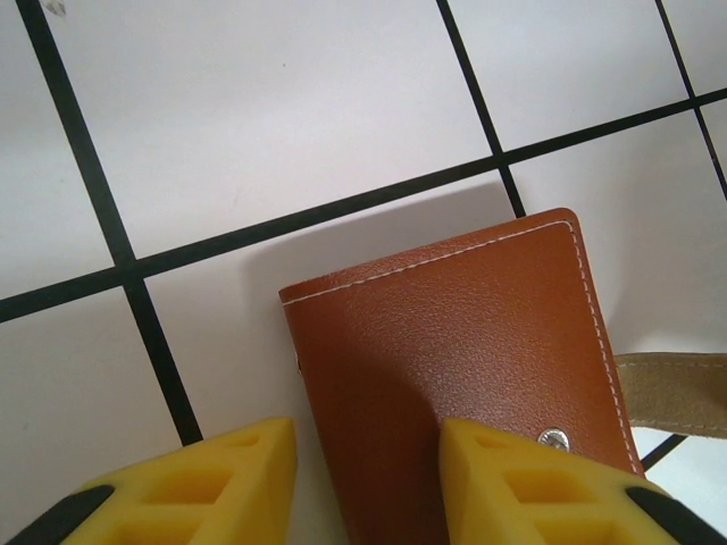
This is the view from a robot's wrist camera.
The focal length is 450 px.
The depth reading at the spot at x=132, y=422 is 8.5 centimeters.
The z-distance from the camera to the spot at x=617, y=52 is 15.5 centimeters.
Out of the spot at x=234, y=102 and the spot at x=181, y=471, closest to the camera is the spot at x=181, y=471.
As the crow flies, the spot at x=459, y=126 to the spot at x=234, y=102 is 6.0 centimeters.
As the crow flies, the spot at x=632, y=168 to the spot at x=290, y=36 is 11.8 centimeters.
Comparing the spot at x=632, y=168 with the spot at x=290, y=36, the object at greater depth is the spot at x=632, y=168.
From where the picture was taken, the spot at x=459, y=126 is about 12.4 centimeters away.
